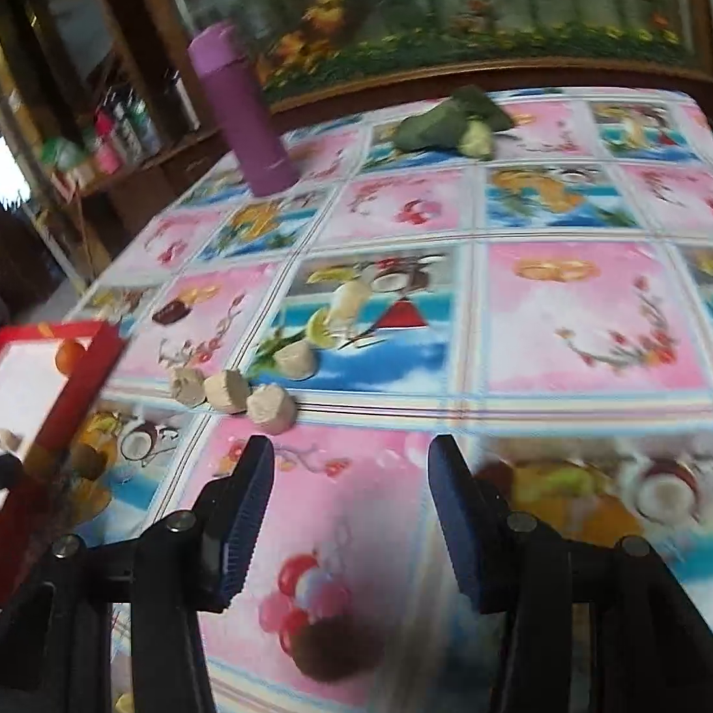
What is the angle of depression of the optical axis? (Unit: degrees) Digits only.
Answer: 44
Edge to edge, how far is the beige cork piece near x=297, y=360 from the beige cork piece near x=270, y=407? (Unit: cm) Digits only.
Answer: 2.1
